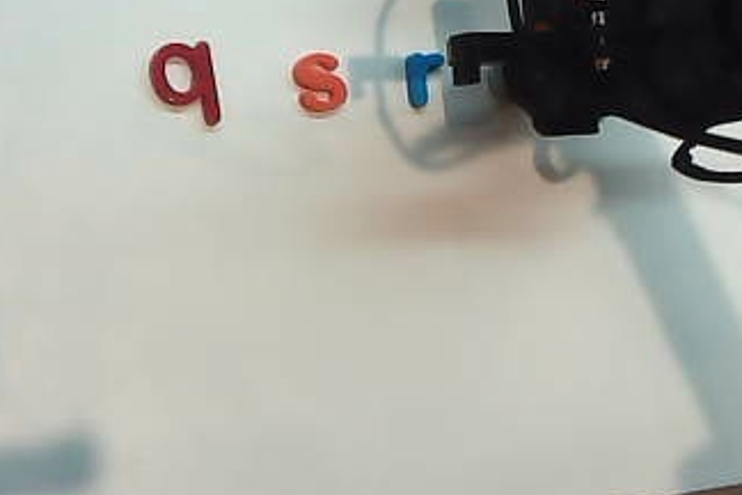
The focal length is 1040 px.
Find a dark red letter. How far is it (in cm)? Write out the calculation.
Location: (195, 56)
Edge pixels: (153, 89), (215, 81)
Apparent span = sqrt((215 - 153)^2 + (89 - 81)^2) = 63 px
Real span ≈ 2.3 cm
Distance = focal length * real span / apparent span = 1040 * 2.3 / 63 = 38.0 cm
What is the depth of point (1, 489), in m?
0.350
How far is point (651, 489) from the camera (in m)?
0.471
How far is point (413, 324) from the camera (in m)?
0.429
